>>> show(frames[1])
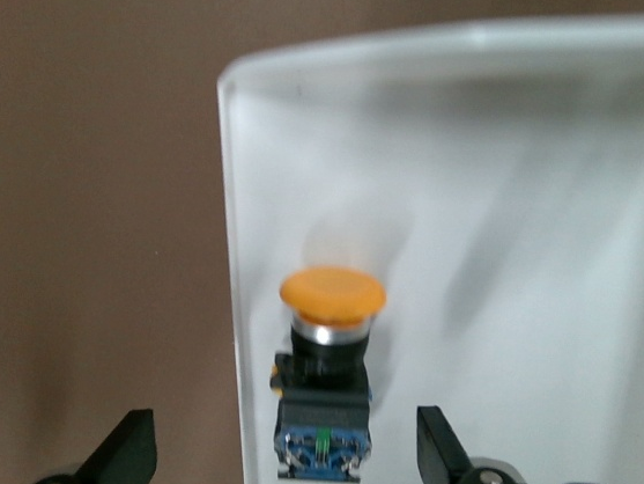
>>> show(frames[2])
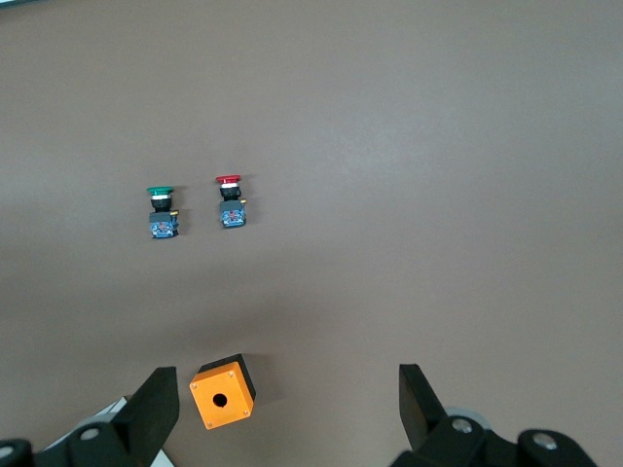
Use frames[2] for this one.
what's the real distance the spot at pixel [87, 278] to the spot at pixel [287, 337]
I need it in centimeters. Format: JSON {"value_cm": 33.9}
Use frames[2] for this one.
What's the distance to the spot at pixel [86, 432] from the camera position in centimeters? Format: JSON {"value_cm": 10.3}
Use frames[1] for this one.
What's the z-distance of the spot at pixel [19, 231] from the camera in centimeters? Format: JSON {"value_cm": 39.4}
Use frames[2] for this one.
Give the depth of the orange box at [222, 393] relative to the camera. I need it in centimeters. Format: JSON {"value_cm": 56.2}
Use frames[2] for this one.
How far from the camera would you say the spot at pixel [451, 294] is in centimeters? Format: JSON {"value_cm": 61.5}
